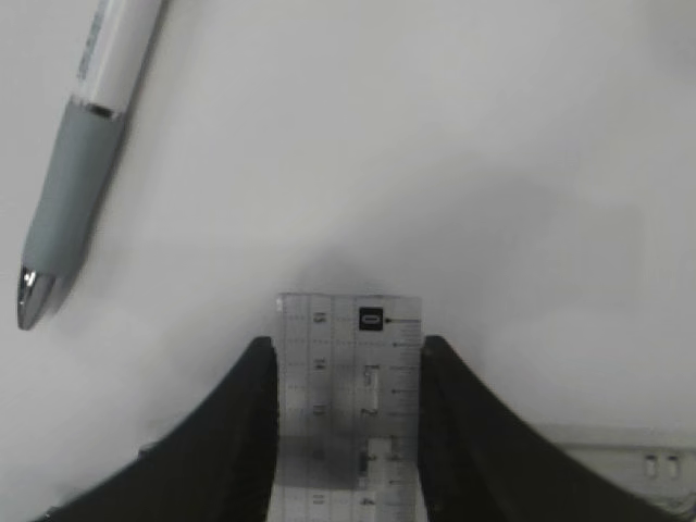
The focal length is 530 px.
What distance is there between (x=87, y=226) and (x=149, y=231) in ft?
0.049

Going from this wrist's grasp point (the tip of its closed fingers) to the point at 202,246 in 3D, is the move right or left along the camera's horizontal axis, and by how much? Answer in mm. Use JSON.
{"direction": "left", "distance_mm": 35}

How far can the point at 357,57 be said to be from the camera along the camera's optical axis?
0.398 feet

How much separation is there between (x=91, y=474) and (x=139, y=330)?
1.66 inches

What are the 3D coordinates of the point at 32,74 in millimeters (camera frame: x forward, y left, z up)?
(126, 74, 39)

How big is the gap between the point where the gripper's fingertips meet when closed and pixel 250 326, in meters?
0.026

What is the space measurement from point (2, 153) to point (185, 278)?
53mm

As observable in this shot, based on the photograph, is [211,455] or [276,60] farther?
[276,60]

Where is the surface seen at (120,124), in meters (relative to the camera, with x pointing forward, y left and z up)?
(0.121, 0.052, 0.026)

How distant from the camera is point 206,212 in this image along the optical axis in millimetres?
128

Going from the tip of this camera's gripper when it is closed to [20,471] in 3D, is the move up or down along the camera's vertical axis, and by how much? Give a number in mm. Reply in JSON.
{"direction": "down", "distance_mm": 36}

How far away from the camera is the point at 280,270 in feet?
0.425

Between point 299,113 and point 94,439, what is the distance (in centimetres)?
9.9

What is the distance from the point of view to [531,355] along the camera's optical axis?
12.9 centimetres

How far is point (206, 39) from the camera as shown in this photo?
0.402 feet

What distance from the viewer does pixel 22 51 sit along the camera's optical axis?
0.125m

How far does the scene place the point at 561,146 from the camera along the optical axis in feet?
0.400

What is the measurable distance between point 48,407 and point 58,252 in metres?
0.044

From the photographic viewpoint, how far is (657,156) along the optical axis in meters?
0.121

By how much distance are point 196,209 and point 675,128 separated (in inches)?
4.38

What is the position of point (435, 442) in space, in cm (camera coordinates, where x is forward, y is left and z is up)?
(10.2, -1.6, -3.8)

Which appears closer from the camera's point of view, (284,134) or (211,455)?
(211,455)

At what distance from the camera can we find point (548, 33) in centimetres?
11.8

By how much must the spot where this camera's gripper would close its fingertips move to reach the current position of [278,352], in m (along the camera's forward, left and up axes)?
(0.001, 0.015, 0.000)
